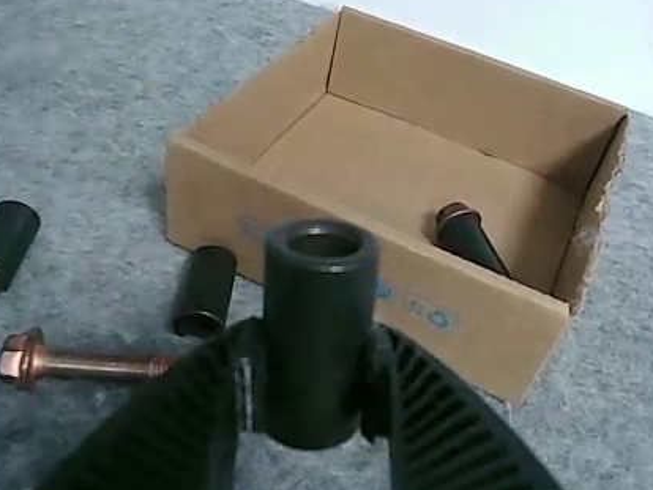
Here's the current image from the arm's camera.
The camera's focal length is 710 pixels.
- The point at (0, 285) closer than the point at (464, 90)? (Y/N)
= Y
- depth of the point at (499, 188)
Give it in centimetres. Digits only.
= 34.7
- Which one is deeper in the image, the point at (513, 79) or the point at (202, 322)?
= point at (513, 79)
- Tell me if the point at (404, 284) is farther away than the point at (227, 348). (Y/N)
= Y
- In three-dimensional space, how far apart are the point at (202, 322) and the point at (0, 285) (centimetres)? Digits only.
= 7.2
